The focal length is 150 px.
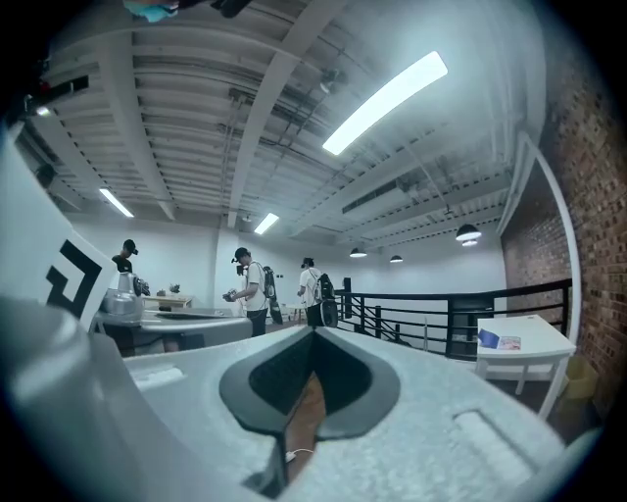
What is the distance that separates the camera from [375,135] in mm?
1573

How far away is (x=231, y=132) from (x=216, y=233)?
9.647 ft

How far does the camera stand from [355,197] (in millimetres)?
2590

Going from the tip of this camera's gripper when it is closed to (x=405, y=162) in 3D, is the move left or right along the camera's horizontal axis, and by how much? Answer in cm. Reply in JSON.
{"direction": "right", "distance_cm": 124.5}

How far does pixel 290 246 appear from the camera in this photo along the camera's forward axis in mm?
4802

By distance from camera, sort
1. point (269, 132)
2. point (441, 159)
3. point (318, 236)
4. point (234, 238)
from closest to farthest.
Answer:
point (269, 132) < point (441, 159) < point (234, 238) < point (318, 236)

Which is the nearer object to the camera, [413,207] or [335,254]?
[413,207]

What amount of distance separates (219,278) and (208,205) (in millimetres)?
1871

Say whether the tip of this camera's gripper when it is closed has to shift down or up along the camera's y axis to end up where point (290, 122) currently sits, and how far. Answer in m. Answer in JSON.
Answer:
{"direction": "up", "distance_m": 1.611}

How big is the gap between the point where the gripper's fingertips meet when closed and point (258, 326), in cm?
191.5

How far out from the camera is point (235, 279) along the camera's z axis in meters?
3.595

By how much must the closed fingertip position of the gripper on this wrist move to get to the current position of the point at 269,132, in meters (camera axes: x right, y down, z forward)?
(-0.569, -1.578, 1.435)

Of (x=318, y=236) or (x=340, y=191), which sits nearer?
(x=340, y=191)

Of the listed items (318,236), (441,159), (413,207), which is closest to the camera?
(441,159)

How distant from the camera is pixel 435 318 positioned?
486.6 cm

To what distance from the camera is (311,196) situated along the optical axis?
10.242 ft

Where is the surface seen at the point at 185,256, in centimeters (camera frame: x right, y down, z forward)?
(-337.4, 8.0, 315.6)

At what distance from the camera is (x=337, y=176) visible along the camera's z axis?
8.067 ft

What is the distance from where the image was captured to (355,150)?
6.086ft

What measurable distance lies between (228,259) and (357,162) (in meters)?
3.646

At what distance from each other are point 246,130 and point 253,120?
0.157 m

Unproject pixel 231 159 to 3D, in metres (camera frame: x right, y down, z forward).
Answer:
(-1.289, -1.448, 1.895)

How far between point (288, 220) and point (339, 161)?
2.592 m

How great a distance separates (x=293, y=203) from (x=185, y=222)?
2968 mm

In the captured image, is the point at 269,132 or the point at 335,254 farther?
the point at 335,254

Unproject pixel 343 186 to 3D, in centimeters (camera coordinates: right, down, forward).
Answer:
(54.7, -130.3, 274.8)

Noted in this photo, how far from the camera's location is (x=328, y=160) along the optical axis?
2.077m
